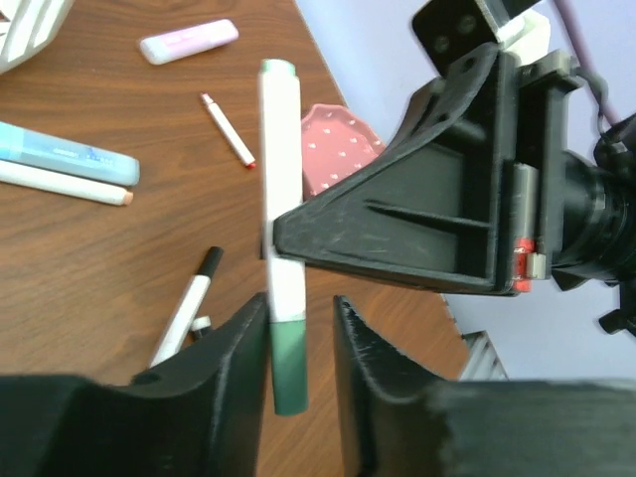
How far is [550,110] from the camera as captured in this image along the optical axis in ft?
0.492

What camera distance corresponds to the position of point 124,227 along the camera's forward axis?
284 mm

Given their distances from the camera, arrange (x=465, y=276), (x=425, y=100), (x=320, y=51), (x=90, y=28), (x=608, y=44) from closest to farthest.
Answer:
(x=465, y=276)
(x=425, y=100)
(x=90, y=28)
(x=608, y=44)
(x=320, y=51)

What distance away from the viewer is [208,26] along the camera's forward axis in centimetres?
39.1

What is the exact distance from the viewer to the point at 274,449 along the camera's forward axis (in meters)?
0.308

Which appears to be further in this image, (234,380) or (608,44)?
(608,44)

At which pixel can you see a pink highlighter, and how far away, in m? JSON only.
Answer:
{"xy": [189, 42], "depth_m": 0.369}

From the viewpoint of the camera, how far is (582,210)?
0.556 ft

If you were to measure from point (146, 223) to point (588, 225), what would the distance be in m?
0.284

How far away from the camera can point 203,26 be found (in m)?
0.387

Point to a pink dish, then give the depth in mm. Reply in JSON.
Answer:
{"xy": [338, 149], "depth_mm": 491}

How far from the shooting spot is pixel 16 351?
218 mm

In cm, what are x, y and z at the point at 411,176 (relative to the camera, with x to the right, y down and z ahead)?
(3.3, -2.5, 14.6)

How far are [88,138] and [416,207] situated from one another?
26.1 centimetres

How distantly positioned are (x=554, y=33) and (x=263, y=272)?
1.370 feet

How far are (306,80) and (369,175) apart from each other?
42.1cm

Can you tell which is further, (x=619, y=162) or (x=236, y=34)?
(x=236, y=34)

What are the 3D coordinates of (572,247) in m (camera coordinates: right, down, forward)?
(0.114, 0.003, 0.176)

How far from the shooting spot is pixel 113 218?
0.280 meters
